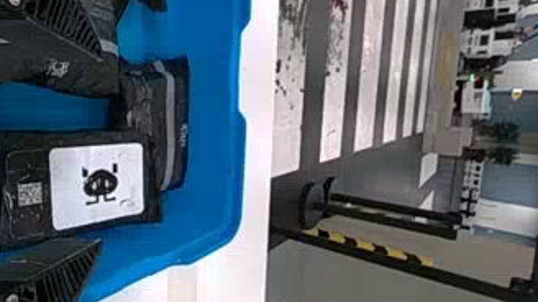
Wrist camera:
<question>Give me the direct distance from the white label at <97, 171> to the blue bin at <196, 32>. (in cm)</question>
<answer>15.9 cm</answer>
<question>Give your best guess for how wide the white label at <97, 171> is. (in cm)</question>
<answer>6.4 cm</answer>
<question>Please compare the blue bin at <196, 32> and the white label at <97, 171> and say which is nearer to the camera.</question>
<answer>the white label</answer>
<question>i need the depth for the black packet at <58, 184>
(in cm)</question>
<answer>23.5 cm</answer>
